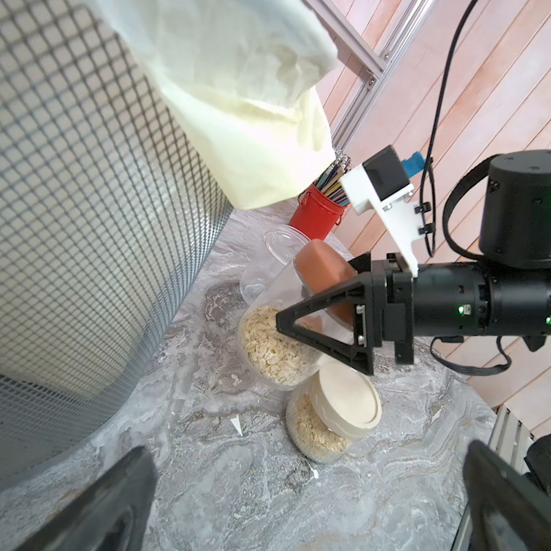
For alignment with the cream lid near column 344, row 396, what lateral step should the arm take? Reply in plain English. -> Probably 33mm right.
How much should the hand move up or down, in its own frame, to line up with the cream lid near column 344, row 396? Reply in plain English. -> It's 141mm down in the gripper's frame.
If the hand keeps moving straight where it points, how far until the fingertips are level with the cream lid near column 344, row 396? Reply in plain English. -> Approx. 158mm.
